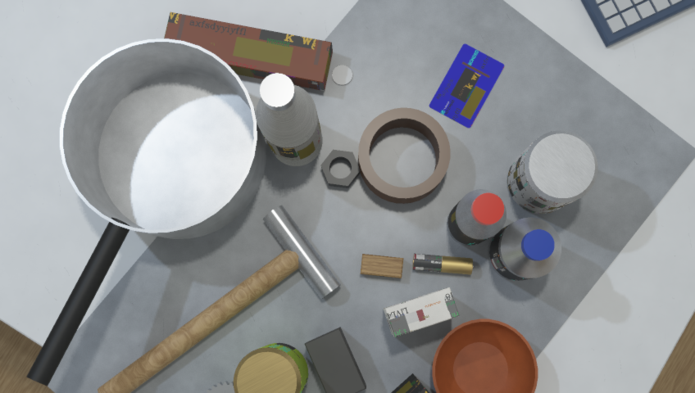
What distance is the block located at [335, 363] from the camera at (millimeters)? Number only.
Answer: 908
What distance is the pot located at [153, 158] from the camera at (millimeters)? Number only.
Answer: 989
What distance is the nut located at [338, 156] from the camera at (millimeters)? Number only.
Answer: 970
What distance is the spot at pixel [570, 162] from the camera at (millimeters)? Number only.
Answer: 874
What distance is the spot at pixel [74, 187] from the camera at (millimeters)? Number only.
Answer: 874
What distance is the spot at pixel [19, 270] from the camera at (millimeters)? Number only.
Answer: 981
